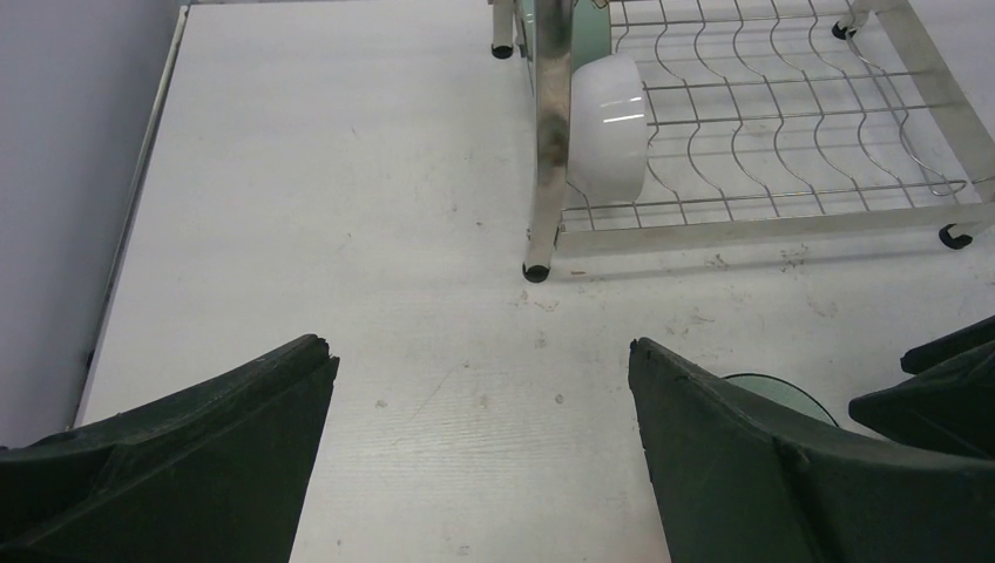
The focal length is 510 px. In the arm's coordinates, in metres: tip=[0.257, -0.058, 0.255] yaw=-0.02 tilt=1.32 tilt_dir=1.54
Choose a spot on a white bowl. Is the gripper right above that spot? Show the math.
White bowl: pixel (609, 123)
Spot straight below the gripper: (480, 451)
Offset right in the picture ≈ 0.082 m
Offset up in the picture ≈ 0.196 m
Picture right, in the arm's axes = (cos(yaw), sin(yaw)) = (cos(-0.02), sin(-0.02)) = (1.000, -0.020)
Picture up, in the arm's axes = (-sin(yaw), cos(yaw)) = (0.020, 1.000)
Move = offset right · picture right + offset up · picture up = 0.082 · (1.000, -0.020) + 0.196 · (0.020, 1.000) = (0.086, 0.194) m
Target = tip + move = (0.257, -0.058) + (0.086, 0.194) = (0.343, 0.136) m
Length of the move = √(0.086² + 0.194²) = 0.212 m
Lined up (within 0.02 m)? 0.212 ≥ 0.02, so no
